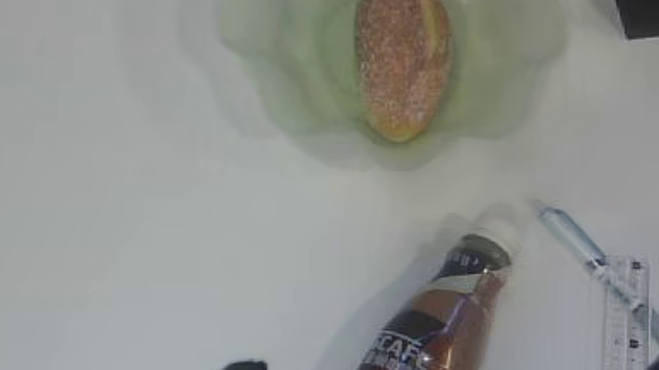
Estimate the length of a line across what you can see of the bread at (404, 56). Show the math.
Physical span ≈ 5.8 cm
Edges: (356, 56), (451, 56)
Span in pixels = 451 − 356 = 95 px
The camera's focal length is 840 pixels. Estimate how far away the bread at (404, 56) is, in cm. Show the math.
Distance from the camera = focal length × physical span / span in pixels = 840 × 5.8 / 95 = 51.3 cm
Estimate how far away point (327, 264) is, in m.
0.52
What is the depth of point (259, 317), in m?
0.50
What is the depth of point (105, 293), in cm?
49.5
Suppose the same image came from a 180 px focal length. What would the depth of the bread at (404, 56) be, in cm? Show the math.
Distance from the camera = focal length × physical span / span in pixels = 180 × 5.8 / 95 = 11.0 cm
